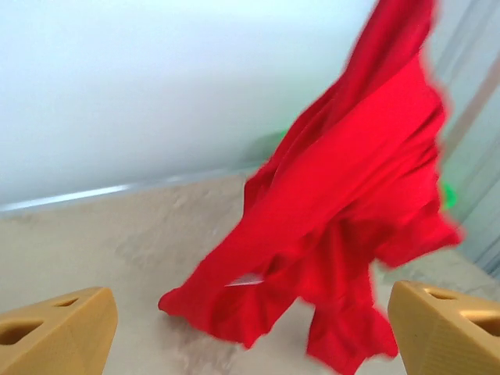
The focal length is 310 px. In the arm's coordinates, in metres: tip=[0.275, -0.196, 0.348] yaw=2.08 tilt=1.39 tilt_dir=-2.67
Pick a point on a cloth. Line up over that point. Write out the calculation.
Cloth: pixel (344, 197)
Spot straight below the gripper: below the picture
Offset right in the picture ~ 0.079 m
Offset up in the picture ~ 0.121 m
Picture right, in the arm's axes = (cos(yaw), sin(yaw)) = (cos(2.08), sin(2.08)) = (-0.487, 0.873)
Picture up, in the arm's axes = (-sin(yaw), cos(yaw)) = (-0.873, -0.487)
Move = offset right * picture right + offset up * picture up = 0.079 * (-0.487, 0.873) + 0.121 * (-0.873, -0.487) = (-0.144, 0.010) m
New position = tip + move = (0.275, -0.196) + (-0.144, 0.010) = (0.131, -0.186) m
Length of the move = sqrt((-0.144)**2 + 0.010**2) = 0.144 m
Already lined up (within 0.02 m)? 0.144 >= 0.02, so no
